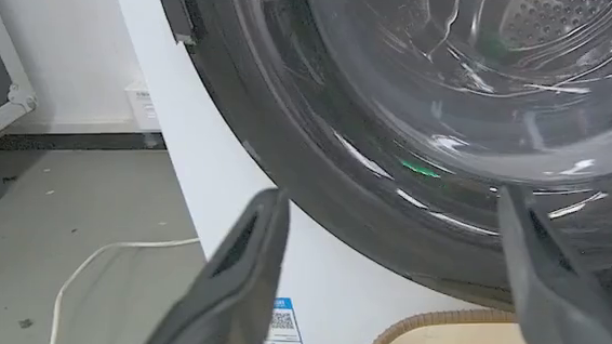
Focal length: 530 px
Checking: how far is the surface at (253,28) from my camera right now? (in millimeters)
Around 392 mm.
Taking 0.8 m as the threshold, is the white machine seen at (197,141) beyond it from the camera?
no
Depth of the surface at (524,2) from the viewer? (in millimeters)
Close to 383 mm.
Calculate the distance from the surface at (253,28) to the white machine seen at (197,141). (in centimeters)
The distance is about 13.5 cm.
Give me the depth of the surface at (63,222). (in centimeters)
108.1 cm, roughly.
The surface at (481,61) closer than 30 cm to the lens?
no
